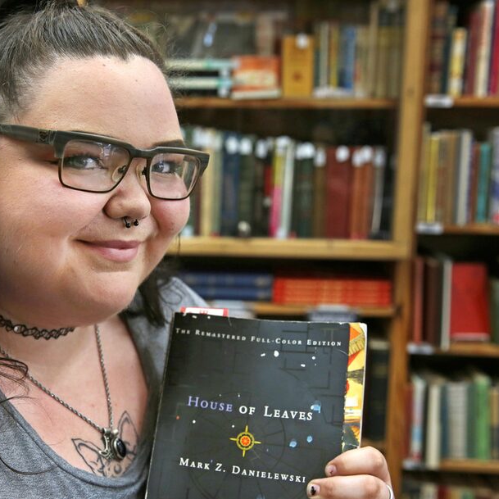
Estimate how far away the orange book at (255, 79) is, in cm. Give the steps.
Endpoints: (232, 77), (280, 77)
Real size: about 17.3 cm
Apparent size = 280 - 232 = 48 px
Focal length: about 640 px
Distance = focal length * real size / apparent size = 640 * 17.3 / 48 = 230.7 cm
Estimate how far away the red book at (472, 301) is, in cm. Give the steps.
Endpoints: (470, 262), (470, 341)
Real size: about 28.7 cm
Apparent size = 341 - 262 = 79 px
Distance = focal length * real size / apparent size = 640 * 28.7 / 79 = 232.5 cm
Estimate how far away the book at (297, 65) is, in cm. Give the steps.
Endpoints: (297, 33), (297, 98)
Real size: about 23.0 cm
Apparent size = 98 - 33 = 65 px
Distance = focal length * real size / apparent size = 640 * 23.0 / 65 = 226.5 cm
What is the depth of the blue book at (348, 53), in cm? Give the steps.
Endpoints: (348, 24), (345, 89)
Real size: about 23.2 cm
Apparent size = sqrt((348 - 345)^2 + (89 - 24)^2) = 65 px
Distance = focal length * real size / apparent size = 640 * 23.2 / 65 = 228.4 cm
